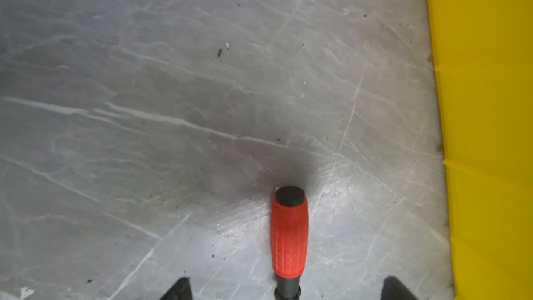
Prompt: Would moving the bin seen at (523,122) left or right bring it to the horizontal centre of the image?
Response: left

Prompt: Which direction, right or left, gets the bin seen at (523,122) over to the screwdriver seen at (289,235)?
Response: left

Prompt: With the bin seen at (523,122) as the reference, is the screwdriver seen at (289,235) down or up on screen?
Response: down

